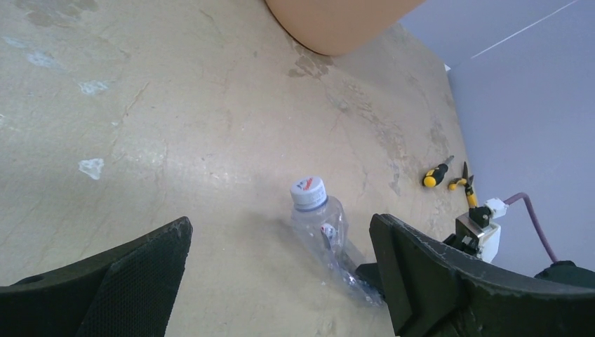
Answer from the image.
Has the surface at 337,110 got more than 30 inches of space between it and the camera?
no
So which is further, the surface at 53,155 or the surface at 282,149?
the surface at 282,149
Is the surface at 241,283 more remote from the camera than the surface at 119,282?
yes
